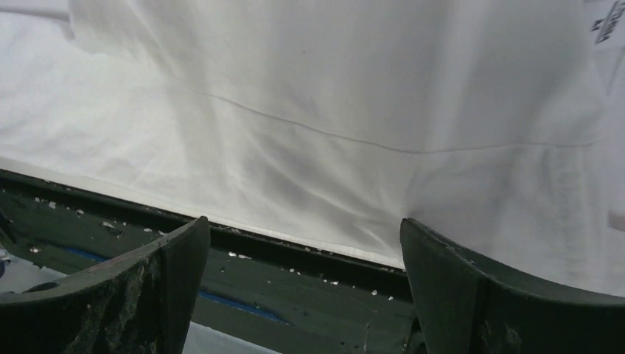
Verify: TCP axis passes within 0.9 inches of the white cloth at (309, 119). No.
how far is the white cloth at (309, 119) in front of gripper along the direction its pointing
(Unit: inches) Roughly 1.2 inches.
